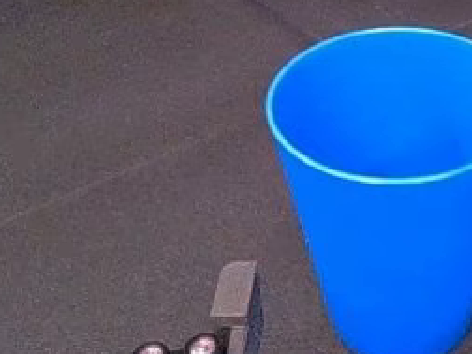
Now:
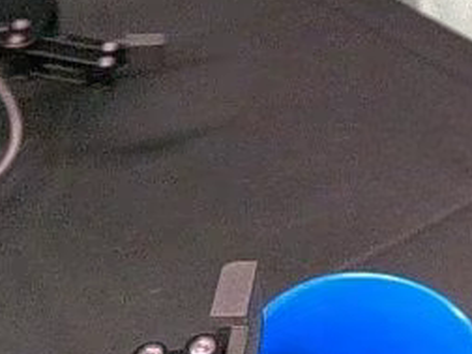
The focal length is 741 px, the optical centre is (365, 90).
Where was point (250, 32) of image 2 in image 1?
out of view
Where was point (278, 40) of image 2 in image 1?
out of view
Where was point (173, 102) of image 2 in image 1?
out of view
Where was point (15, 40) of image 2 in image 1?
out of view
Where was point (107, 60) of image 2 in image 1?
out of view
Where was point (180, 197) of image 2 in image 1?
out of view
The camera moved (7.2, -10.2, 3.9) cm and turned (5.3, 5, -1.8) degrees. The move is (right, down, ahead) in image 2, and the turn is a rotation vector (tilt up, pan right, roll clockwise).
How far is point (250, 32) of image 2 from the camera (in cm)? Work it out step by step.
In image 1: out of view, so can't triangulate
Depth ~ 58.1 cm
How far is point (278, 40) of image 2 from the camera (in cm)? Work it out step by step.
In image 1: out of view, so can't triangulate
Depth ~ 57.2 cm
